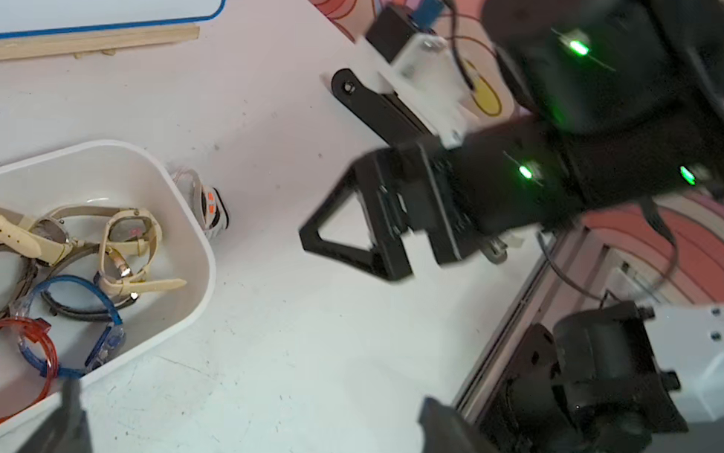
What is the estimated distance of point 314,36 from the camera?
68.8 cm

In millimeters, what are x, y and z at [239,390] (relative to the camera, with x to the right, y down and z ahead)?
(-100, 120, 403)

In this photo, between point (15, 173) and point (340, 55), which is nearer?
point (15, 173)

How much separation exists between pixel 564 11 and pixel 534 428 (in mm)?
378

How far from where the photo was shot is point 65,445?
0.081 metres

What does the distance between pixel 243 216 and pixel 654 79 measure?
13.83 inches

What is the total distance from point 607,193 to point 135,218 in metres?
0.316

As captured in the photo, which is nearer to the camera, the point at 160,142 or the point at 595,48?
the point at 595,48

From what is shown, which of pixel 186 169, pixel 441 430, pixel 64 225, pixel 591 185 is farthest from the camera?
pixel 186 169

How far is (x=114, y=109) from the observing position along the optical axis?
0.462 meters

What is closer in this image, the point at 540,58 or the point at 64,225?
the point at 540,58

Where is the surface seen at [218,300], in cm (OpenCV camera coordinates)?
(-12.6, 5.9, 42.9)

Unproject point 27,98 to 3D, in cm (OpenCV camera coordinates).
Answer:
(-32.4, -11.4, 41.7)

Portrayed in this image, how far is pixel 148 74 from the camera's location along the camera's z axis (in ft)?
1.663

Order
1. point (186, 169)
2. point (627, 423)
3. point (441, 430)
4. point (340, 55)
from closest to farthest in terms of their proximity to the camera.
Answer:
point (441, 430), point (627, 423), point (186, 169), point (340, 55)

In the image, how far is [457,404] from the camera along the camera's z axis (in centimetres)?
50.9

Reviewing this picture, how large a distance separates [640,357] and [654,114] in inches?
9.24

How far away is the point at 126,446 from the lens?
0.343m

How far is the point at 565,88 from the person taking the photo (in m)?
0.226

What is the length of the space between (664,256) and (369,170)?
558 mm

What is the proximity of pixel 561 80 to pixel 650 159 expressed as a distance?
6.0 centimetres

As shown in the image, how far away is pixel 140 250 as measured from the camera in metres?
0.387

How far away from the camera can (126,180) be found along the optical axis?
40.0 cm
